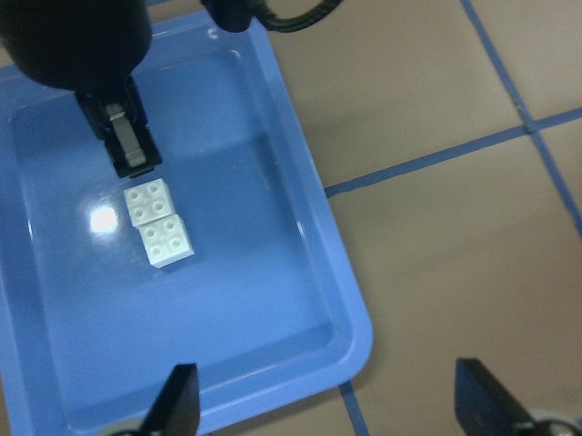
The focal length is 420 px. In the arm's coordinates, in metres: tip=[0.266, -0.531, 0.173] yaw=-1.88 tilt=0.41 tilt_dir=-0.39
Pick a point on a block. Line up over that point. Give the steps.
Block: at (165, 236)
Where the gripper would land: (302, 357)
Gap right in the image ≈ -0.107 m
Gap up in the image ≈ 0.093 m
Image right, in the arm's axes = (cos(yaw), sin(yaw)) = (cos(-1.88), sin(-1.88)) = (-0.304, -0.953)
Image up, in the arm's axes = (-sin(yaw), cos(yaw)) = (0.953, -0.304)
Move = gap right × image right + gap up × image up = -0.107 × (-0.304, -0.953) + 0.093 × (0.953, -0.304) = (0.121, 0.074) m
New position = tip + move = (0.266, -0.531) + (0.121, 0.074) = (0.387, -0.457) m
Length of the move = √(0.121² + 0.074²) = 0.142 m
Lined up to begin with (within 0.02 m)? 0.142 ≥ 0.02, so no
